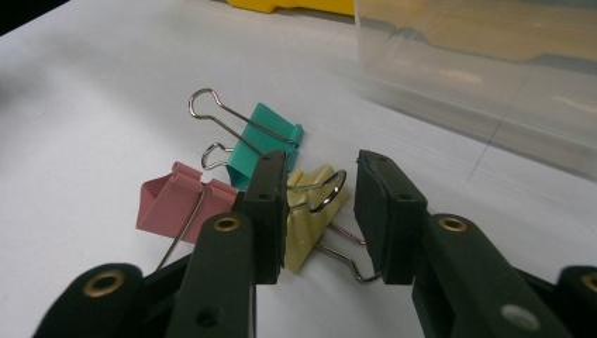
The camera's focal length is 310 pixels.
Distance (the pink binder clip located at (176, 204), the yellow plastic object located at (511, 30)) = 18 cm
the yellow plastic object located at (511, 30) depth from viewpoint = 15 cm
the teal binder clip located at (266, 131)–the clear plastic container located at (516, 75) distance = 14 cm
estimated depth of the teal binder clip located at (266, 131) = 15 cm
